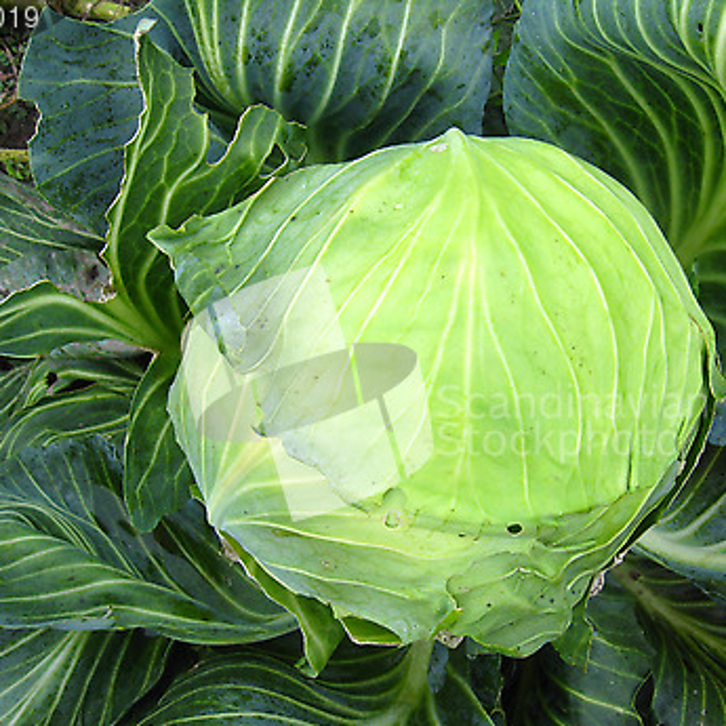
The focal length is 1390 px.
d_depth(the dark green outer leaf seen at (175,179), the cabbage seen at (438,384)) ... 0.088 metres
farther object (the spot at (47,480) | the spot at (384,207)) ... the spot at (47,480)
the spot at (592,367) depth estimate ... 0.553 metres
